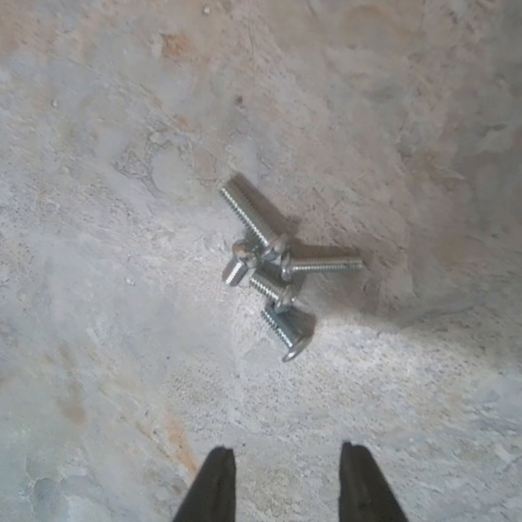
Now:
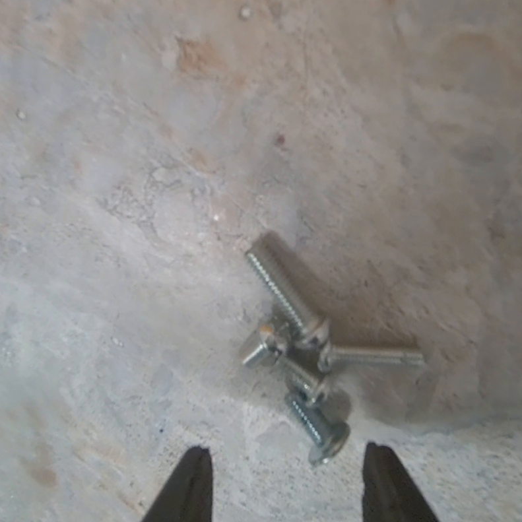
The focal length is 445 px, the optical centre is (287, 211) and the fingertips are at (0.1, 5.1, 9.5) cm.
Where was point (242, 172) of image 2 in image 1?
[214, 128]
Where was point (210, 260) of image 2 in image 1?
[196, 202]
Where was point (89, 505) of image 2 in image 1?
[113, 438]
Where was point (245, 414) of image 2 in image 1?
[233, 335]
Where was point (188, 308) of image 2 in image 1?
[182, 245]
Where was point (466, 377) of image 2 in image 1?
[402, 279]
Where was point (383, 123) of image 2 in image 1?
[310, 78]
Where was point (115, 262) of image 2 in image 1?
[125, 212]
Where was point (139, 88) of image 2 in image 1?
[137, 73]
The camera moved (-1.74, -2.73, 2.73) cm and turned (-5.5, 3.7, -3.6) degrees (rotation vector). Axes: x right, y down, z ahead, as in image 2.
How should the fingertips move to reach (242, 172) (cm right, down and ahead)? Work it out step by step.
In image 1: (214, 128)
Lens distortion: small
Corrected for the turn = (214, 128) rotated by (5.5, -3.7, 3.6) degrees = (189, 76)
Disparity in y = 76 - 172 = -96 px
Pixels from centre = 76 - 211 = -135 px
Depth = (focal length * move down - pixels from centre * move ahead) / disparity = (445 * (-2.73) - (-135) * 2.73) / (-96) = (-1214.85 - (-368.55)) / (-96) = -846.3 / (-96) = 8.8 cm
Right of the camera = (x - centre x) * depth / focal length = (242 - 287) * 8.8 / 445 = -0.9 cm
Down from the camera = (y - centre y) * depth / focal length = (172 - 211) * 8.8 / 445 = -0.8 cm
Offset = (right, down, depth) - fingertips = (-0.9, -0.8, 8.8) - (0.1, 5.1, 9.5) = (-1.0, -5.9, -0.7) cm
Between the fingers? no
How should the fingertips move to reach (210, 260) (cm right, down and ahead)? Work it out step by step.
In image 1: (196, 202)
Lens distortion: small
Corrected for the turn = (196, 202) rotated by (5.5, -3.7, 3.6) degrees = (167, 152)
Disparity in y = 152 - 260 = -108 px
Pixels from centre = 152 - 211 = -59 px
Depth = (focal length * move down - pixels from centre * move ahead) / disparity = (445 * (-2.73) - (-59) * 2.73) / (-108) = (-1214.85 - (-161.07)) / (-108) = -1053.78 / (-108) = 9.8 cm
Right of the camera = (x - centre x) * depth / focal length = (210 - 287) * 9.8 / 445 = -1.7 cm
Down from the camera = (y - centre y) * depth / focal length = (260 - 211) * 9.8 / 445 = 1.1 cm
Offset = (right, down, depth) - fingertips = (-1.7, 1.1, 9.8) - (0.1, 5.1, 9.5) = (-1.8, -4.0, 0.3) cm
Between the fingers? no
